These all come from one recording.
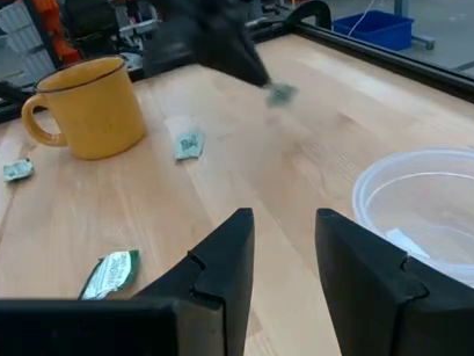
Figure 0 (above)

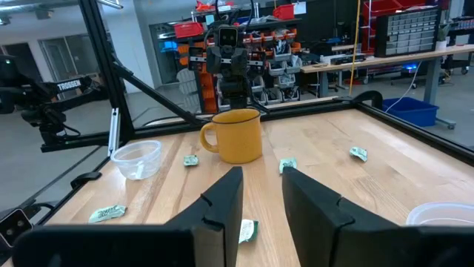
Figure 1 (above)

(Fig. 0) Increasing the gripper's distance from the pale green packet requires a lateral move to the right.
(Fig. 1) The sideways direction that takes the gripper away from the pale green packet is right.
